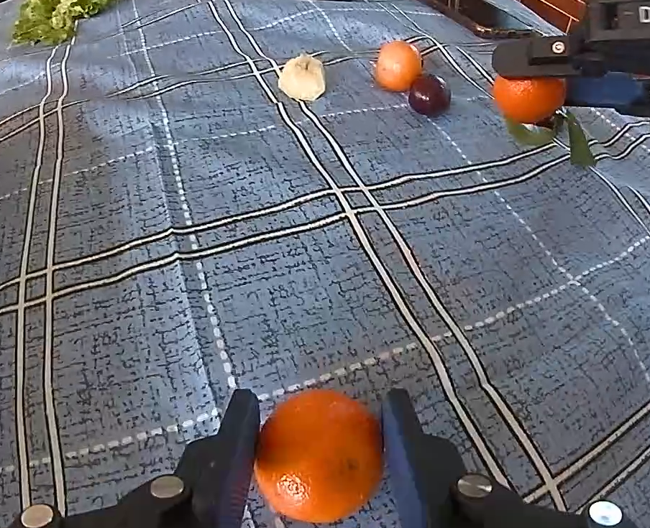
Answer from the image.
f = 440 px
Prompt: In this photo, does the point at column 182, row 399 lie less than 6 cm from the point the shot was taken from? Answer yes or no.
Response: no

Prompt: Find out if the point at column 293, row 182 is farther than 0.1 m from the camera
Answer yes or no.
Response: yes

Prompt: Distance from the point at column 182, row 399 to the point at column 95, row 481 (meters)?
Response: 0.043 m

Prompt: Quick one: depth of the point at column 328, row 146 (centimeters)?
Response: 23.4 cm

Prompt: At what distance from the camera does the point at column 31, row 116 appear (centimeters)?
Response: 24.7 cm

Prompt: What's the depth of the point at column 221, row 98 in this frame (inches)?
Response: 10.4 in

